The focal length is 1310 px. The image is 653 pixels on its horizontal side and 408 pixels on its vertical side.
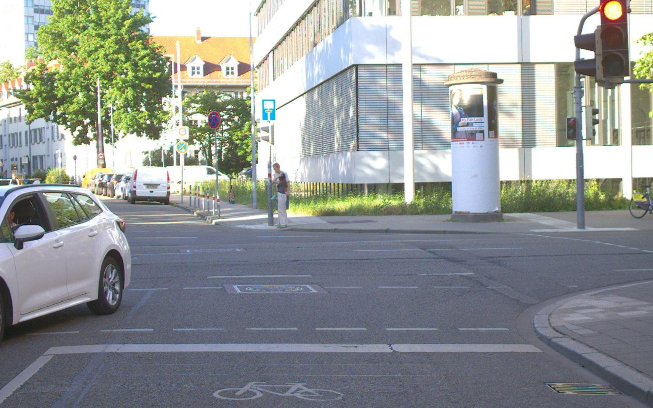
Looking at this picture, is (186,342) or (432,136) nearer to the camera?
(186,342)

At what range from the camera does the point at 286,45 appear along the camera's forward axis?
79.2 metres

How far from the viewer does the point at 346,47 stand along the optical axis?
51.4 meters

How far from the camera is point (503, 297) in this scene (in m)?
16.0

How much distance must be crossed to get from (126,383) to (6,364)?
5.34ft

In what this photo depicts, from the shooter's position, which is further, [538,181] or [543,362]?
[538,181]

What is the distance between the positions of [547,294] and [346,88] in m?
36.9

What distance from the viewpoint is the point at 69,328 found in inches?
510

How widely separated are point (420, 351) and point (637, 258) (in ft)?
35.9

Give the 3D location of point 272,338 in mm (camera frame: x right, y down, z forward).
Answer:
(-501, 1239, 12156)

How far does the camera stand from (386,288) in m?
16.8

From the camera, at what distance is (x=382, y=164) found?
47023 millimetres

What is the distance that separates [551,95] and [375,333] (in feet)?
120

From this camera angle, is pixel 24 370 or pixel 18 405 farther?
pixel 24 370

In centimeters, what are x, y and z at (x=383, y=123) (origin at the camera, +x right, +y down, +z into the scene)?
(206, -288, 4712)

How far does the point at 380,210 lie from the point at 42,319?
28917mm

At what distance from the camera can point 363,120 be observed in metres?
48.4

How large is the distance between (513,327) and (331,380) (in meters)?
3.86

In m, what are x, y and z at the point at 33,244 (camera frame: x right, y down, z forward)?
(-2.76, 0.38, 12.27)

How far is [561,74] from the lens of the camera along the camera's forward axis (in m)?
47.8

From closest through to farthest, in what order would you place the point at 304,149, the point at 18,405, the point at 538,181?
the point at 18,405
the point at 538,181
the point at 304,149

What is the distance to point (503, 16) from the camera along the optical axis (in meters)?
47.4

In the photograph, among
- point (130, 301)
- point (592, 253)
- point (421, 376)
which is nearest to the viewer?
point (421, 376)
